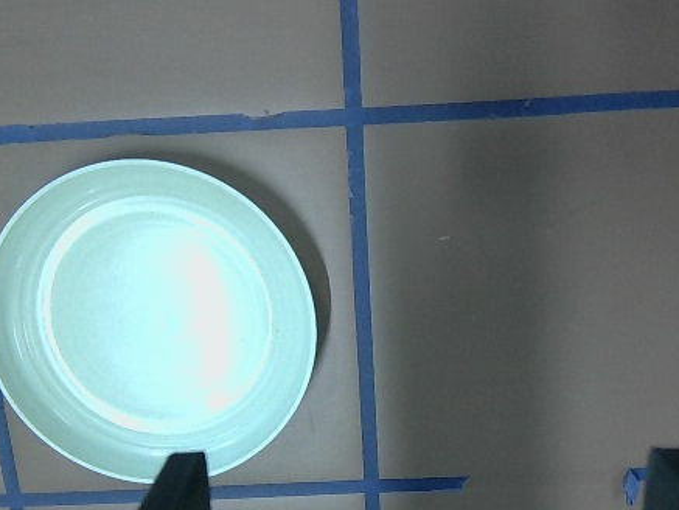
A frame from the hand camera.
Question: I'm aiming for the mint-green plate at (148, 313): left or right from here?
Answer: left

Question: Quick check: fingertips to the mint-green plate at (148, 313), along the approach axis, how far, in centimeters? Round it.
Answer: approx. 28 cm

